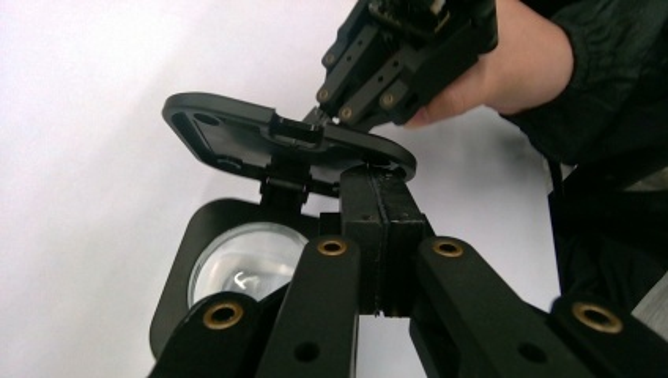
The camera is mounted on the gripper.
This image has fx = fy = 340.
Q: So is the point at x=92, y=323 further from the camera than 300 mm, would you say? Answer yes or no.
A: No
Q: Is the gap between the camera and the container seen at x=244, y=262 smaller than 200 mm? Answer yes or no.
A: Yes
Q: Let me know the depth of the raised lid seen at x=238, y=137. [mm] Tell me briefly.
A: Depth: 121 mm.
